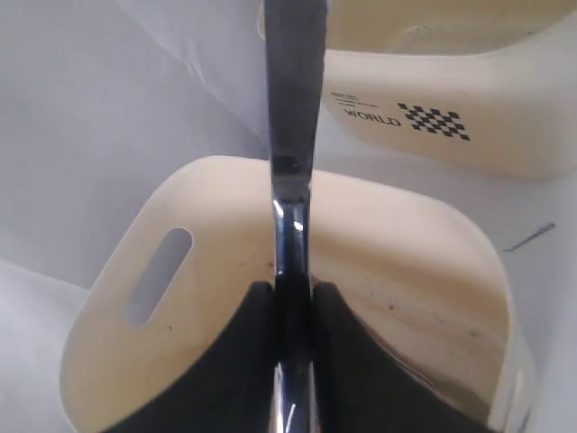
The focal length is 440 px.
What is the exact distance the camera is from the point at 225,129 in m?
0.498

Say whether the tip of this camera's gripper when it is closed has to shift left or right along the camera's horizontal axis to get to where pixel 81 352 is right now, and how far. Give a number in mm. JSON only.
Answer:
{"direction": "left", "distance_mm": 131}

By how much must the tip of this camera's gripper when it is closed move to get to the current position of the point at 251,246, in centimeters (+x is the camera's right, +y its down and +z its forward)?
(-3.2, 1.1, 25.7)

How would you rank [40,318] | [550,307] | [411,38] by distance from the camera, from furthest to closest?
[411,38], [40,318], [550,307]

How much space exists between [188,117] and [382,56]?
251 mm

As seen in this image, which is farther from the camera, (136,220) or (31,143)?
(31,143)

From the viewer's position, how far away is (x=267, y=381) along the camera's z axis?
92 millimetres

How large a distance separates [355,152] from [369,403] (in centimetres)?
37.2

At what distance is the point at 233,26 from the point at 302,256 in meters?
0.414

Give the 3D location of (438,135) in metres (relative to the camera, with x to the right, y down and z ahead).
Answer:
(0.108, -0.043, 0.319)

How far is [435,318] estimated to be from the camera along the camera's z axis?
31.4cm

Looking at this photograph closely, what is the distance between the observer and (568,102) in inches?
9.62

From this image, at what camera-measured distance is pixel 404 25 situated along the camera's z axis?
452mm

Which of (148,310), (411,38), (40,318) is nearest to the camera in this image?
(148,310)

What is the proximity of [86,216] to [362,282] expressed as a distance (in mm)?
249

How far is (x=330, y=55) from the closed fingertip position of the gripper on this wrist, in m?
0.213

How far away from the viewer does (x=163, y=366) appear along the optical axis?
33.1 cm

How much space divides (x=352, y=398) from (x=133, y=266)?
0.271m

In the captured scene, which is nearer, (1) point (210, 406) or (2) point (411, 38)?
(1) point (210, 406)

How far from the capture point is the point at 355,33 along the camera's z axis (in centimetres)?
42.8

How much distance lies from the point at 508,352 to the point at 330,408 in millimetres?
102

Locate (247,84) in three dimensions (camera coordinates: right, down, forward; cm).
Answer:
(-4.5, -12.8, 50.6)

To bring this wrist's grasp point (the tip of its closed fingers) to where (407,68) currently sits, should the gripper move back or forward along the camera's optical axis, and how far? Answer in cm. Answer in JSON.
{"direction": "forward", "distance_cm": 14.2}

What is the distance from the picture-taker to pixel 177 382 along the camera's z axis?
7.3 centimetres

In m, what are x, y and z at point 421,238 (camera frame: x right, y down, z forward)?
(0.073, 0.023, 0.240)

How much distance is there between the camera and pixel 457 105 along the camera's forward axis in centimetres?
27.1
